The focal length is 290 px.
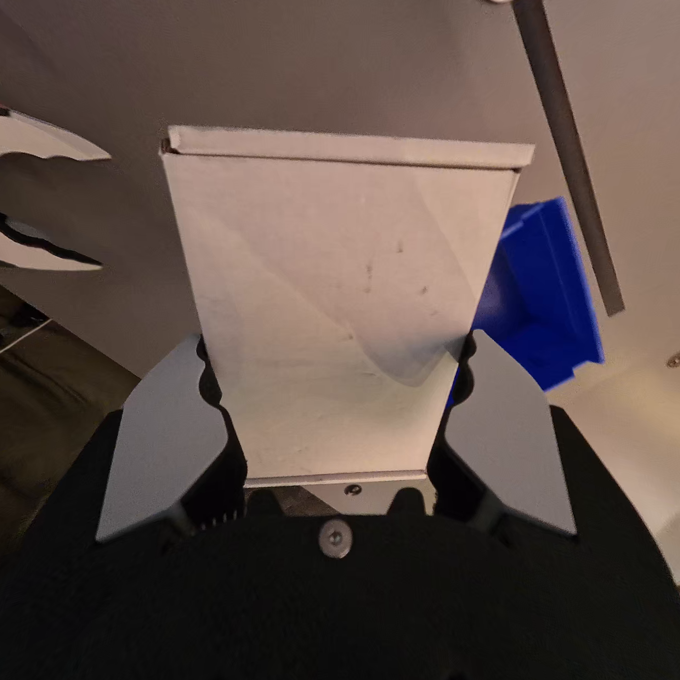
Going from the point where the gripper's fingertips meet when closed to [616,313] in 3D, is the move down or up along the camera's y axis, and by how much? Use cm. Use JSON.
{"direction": "up", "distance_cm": 3.3}

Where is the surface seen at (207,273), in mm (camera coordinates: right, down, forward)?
(-44, -22, 95)

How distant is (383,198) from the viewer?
88 mm

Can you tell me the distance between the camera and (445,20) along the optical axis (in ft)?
0.841

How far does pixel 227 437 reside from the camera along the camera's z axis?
0.073m

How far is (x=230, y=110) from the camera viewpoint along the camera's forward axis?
27.2cm

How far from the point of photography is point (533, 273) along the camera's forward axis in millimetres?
340

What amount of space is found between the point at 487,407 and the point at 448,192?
6.6cm

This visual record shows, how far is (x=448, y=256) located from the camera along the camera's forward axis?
9.9 cm

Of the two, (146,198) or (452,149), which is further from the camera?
(146,198)

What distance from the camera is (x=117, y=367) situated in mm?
473

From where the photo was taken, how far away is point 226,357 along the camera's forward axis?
4.42 inches

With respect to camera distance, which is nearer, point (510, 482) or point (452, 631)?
point (452, 631)

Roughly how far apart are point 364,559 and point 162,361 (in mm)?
90

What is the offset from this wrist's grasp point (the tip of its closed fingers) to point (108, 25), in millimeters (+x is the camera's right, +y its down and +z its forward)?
(-192, -256, 93)

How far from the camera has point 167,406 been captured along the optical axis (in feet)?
0.271

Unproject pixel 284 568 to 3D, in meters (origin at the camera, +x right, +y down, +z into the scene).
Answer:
(-0.009, 0.037, 0.047)

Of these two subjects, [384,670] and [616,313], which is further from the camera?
[616,313]

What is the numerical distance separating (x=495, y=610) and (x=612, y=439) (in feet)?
2.506

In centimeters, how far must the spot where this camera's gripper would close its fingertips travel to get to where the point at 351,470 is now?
7.8

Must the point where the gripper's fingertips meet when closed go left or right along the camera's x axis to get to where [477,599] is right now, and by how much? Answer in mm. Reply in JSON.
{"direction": "right", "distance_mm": 22}

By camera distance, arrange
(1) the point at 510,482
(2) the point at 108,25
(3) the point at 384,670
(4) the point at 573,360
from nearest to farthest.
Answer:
(3) the point at 384,670 → (1) the point at 510,482 → (2) the point at 108,25 → (4) the point at 573,360

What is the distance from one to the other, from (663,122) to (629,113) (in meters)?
0.044

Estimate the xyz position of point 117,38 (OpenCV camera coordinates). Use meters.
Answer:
(-0.189, -0.256, 0.242)

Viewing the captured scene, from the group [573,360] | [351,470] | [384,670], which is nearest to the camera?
[384,670]

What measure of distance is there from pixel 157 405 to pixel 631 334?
2.057ft
